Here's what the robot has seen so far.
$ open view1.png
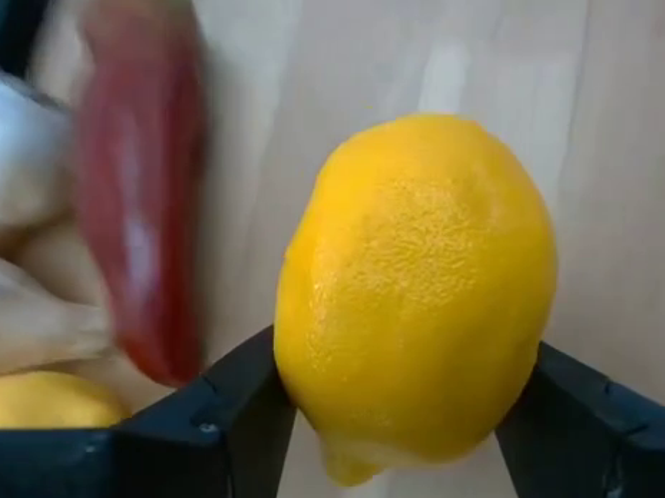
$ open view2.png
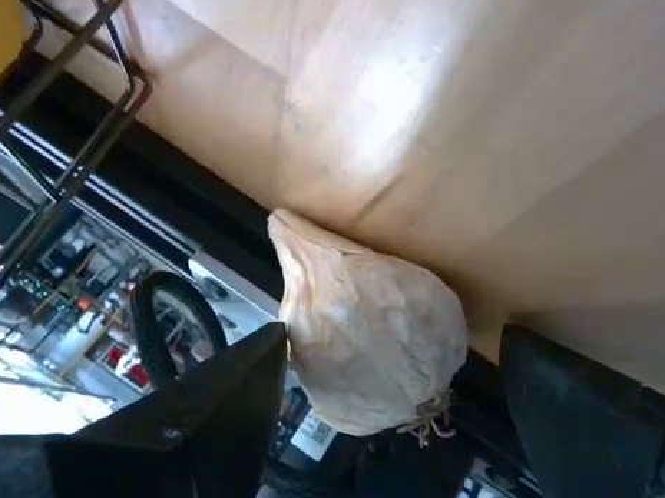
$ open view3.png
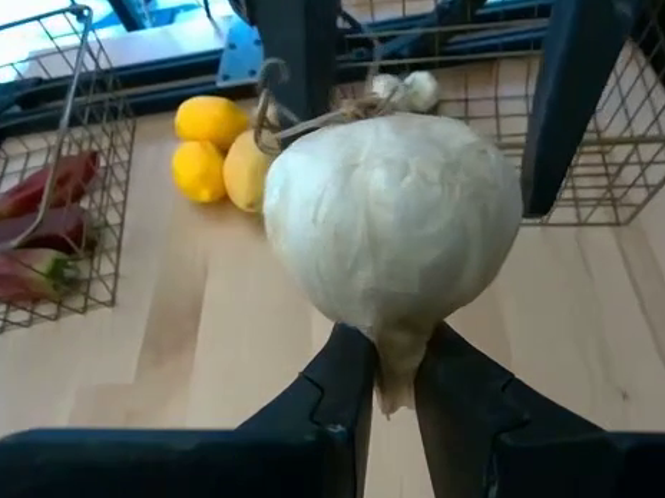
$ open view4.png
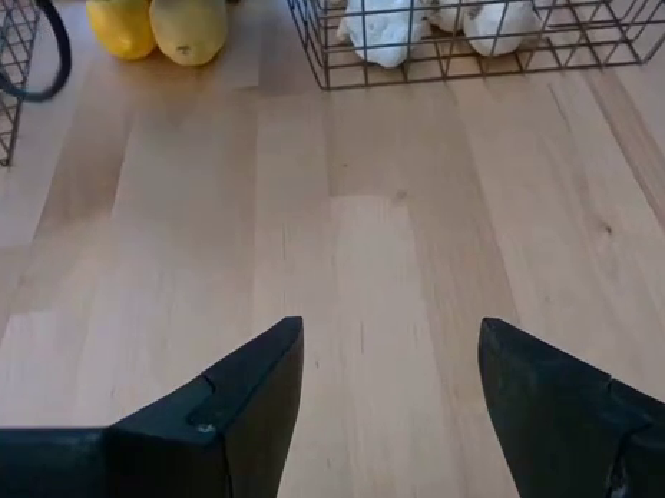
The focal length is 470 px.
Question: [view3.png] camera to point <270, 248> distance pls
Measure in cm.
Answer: 40.0 centimetres

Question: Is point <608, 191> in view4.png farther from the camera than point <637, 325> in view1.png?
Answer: yes

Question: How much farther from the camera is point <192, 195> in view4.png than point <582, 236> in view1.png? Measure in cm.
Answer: 17.3 centimetres

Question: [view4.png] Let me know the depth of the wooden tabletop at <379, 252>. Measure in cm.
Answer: 26.5 centimetres

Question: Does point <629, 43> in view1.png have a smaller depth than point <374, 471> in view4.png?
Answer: yes

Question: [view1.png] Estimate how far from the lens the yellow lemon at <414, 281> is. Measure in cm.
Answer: 6.8 centimetres

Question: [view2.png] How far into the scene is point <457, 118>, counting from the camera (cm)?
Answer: 6.5 centimetres

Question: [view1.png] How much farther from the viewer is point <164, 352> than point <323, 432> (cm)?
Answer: 5.4 centimetres

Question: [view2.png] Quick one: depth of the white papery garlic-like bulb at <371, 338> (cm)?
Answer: 9.2 centimetres

